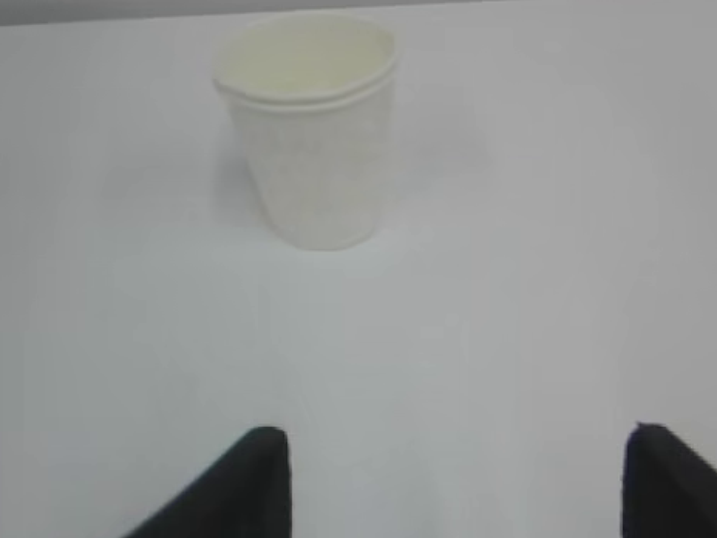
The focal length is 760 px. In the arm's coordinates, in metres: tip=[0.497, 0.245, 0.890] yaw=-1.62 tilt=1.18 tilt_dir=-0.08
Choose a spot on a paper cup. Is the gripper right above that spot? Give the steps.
Paper cup: at (308, 129)
Spot straight below the gripper: below the image
Gap right in the image ~ -0.052 m
Gap up in the image ~ 0.187 m
Image right, in the arm's axes = (cos(yaw), sin(yaw)) = (cos(-1.62), sin(-1.62)) = (-0.049, -0.999)
Image up, in the arm's axes = (-sin(yaw), cos(yaw)) = (0.999, -0.049)
Move = gap right * image right + gap up * image up = -0.052 * (-0.049, -0.999) + 0.187 * (0.999, -0.049) = (0.189, 0.043) m
Goal = tip + move = (0.497, 0.245) + (0.189, 0.043) = (0.686, 0.288) m
Length of the move = sqrt(0.189**2 + 0.043**2) = 0.194 m
Lined up (within 0.02 m)? 0.194 >= 0.02, so no
